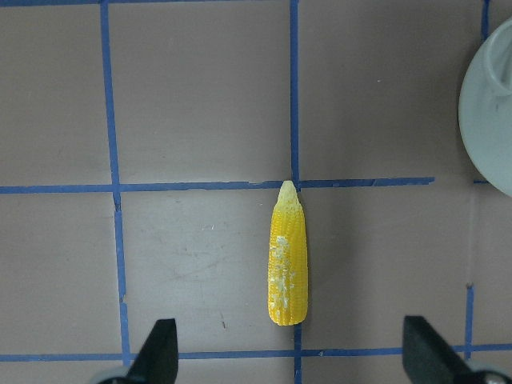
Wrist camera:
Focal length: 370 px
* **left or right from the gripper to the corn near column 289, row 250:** Right.
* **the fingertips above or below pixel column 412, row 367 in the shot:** Above.
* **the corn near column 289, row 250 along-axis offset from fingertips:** 31 centimeters.
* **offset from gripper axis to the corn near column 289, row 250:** 3 centimeters to the right; 5 centimeters down.
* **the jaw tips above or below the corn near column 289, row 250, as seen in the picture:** Below.
